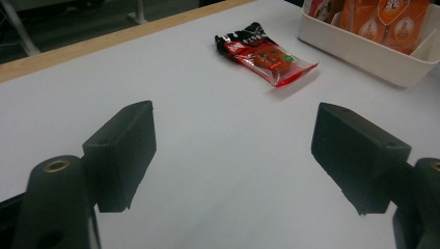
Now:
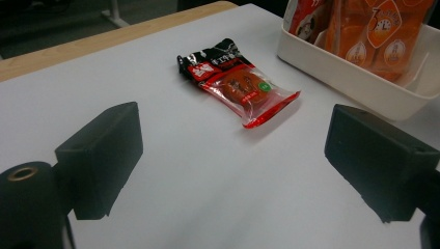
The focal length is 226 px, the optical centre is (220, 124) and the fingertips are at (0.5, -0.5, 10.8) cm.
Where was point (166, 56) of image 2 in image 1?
[204, 37]
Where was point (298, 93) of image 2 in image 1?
[316, 65]
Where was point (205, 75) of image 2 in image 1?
[239, 50]
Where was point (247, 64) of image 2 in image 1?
[272, 43]
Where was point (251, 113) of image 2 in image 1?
[278, 78]
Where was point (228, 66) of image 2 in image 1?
[257, 44]
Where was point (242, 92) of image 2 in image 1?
[270, 62]
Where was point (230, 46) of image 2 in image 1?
[258, 28]
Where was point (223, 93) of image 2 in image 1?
[254, 63]
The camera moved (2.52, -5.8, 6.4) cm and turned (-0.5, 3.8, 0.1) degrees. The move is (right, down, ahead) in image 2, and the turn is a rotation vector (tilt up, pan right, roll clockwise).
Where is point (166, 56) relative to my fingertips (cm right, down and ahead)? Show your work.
Match in image 1: (204, 37)
Lens distortion: small
Corrected for the turn = (204, 37) rotated by (0.5, -3.8, -0.1) degrees = (189, 34)
Shift in x = 189 - 166 = 23 px
Pixels from centre = 189 - 220 = -31 px
Depth = (focal length * move right - pixels from centre * move ahead) / shift = (226 * 2.52 - (-31) * 6.4) / 23 = (569.52 - (-198.4)) / 23 = 767.92 / 23 = 33.4 cm
Right of the camera = (x - centre x) * depth / focal length = (166 - 220) * 33.4 / 226 = -8.0 cm
Down from the camera = (y - centre y) * depth / focal length = (56 - 124) * 33.4 / 226 = -10.0 cm
From the fingertips = (right, down, depth) - fingertips = (-8.0, -10.0, 33.4) - (0.5, -0.5, 10.8) = (-8.5, -9.5, 22.6) cm
Is that point where the fingertips would close? no
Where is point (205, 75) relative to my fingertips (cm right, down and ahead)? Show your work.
Match in image 1: (239, 50)
Lens distortion: small
Corrected for the turn = (239, 50) rotated by (0.5, -3.8, -0.1) degrees = (224, 48)
Shift in y = 48 - 75 = -27 px
Pixels from centre = 48 - 124 = -76 px
Depth = (focal length * move down - pixels from centre * move ahead) / shift = (226 * (-5.8) - (-76) * 6.4) / (-27) = (-1310.8 - (-486.4)) / (-27) = -824.4 / (-27) = 30.5 cm
Right of the camera ≈ -1.9 cm
Down from the camera ≈ -6.7 cm
From the fingertips = (right, down, depth) - fingertips = (-1.9, -6.7, 30.5) - (0.5, -0.5, 10.8) = (-2.4, -6.2, 19.7) cm
Is that point where the fingertips would close? no
